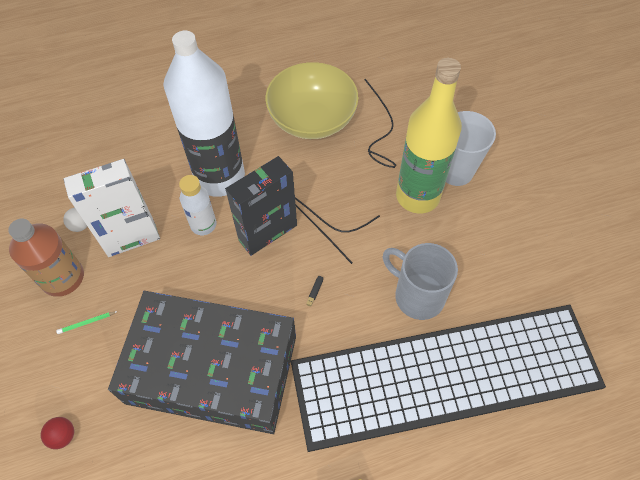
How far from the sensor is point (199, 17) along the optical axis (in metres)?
1.269

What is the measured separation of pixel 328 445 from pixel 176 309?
282 millimetres

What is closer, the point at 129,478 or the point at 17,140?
the point at 129,478

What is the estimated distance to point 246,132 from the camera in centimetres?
112.6

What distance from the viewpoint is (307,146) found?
110.9 cm

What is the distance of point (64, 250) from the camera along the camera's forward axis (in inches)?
36.11

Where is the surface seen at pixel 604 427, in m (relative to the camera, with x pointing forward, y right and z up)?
(0.870, 0.399, -0.263)

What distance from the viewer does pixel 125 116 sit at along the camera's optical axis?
1.146 m

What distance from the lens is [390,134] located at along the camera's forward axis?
1.121 m

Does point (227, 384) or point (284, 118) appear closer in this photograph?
point (227, 384)

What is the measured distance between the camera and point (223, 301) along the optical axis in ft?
3.172

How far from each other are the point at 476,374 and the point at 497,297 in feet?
0.453

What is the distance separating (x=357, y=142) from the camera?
111.3cm

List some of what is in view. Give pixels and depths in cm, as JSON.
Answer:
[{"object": "bowl", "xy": [312, 100], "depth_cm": 115.5}, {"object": "keyboard", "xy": [442, 377], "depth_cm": 88.9}]

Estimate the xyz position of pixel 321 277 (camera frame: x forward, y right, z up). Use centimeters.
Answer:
(97.4, 0.2, -5.9)

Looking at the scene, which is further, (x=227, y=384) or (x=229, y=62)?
(x=229, y=62)

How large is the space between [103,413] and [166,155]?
0.454 meters

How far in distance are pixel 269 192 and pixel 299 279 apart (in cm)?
16.4
